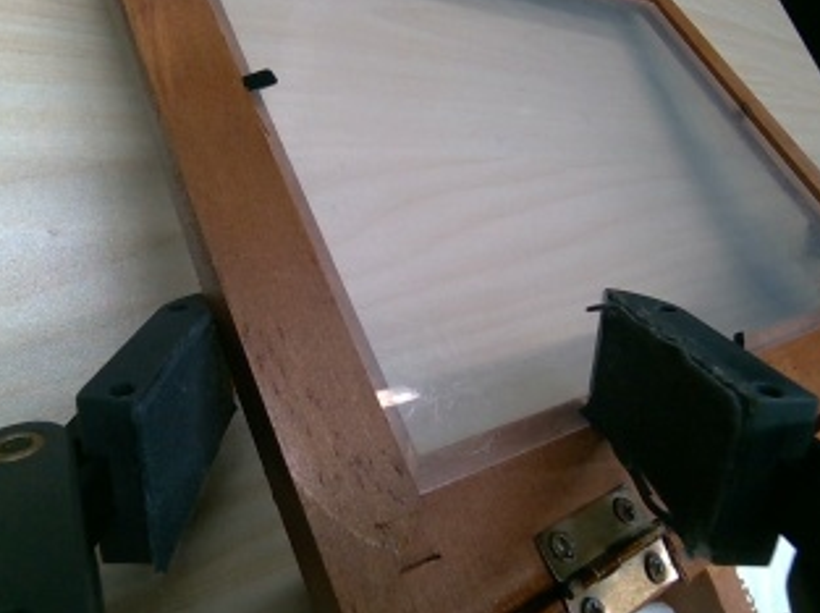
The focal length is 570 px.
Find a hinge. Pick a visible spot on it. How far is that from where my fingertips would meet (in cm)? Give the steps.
Where the fingertips would meet: pixel (418, 333), depth: about 11.2 cm
Hinge: pixel (603, 548), depth: about 8.4 cm
Forward = object depth - fingertip depth = 8.4 - 11.2 = -2.8 cm
Right of the fingertips: about 2.5 cm
Down from the fingertips: about 3.1 cm
Total distance = sqrt(forward^2 + right^2 + down^2) = sqrt((-2.8)^2 + 2.5^2 + 3.1^2) = 4.9 cm
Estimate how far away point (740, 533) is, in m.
0.068
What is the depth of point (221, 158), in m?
0.082
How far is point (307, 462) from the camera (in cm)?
6.5
